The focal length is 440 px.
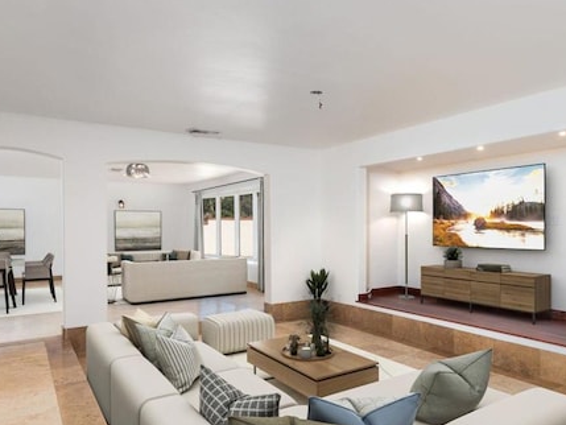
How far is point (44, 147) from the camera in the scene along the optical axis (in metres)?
5.21

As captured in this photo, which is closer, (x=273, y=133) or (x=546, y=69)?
(x=546, y=69)

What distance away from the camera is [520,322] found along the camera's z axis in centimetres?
478

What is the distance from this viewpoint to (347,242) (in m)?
6.56

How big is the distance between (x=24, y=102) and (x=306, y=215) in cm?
403

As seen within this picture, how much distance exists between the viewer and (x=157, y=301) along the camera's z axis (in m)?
8.04

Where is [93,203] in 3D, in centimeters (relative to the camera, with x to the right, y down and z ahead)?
(-226, -10, 541)

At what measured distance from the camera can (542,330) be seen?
440cm

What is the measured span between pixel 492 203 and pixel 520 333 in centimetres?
179

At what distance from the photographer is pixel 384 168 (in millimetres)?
6736

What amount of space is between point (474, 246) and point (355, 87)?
3.03 metres

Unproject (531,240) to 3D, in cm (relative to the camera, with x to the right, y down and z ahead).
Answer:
(295, 34, 502)

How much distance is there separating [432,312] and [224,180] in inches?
263

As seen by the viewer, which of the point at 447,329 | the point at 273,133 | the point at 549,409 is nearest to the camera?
the point at 549,409

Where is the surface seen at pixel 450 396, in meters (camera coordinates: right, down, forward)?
(0.83, 0.91, 2.10)

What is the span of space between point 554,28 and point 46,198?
37.8ft

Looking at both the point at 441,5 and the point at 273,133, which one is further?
the point at 273,133

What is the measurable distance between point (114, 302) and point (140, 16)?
633 cm

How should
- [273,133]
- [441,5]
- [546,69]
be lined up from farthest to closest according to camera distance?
[273,133], [546,69], [441,5]

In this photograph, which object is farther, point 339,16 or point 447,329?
point 447,329

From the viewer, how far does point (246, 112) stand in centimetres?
489

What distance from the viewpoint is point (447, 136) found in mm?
4985

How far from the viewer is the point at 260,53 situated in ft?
10.5
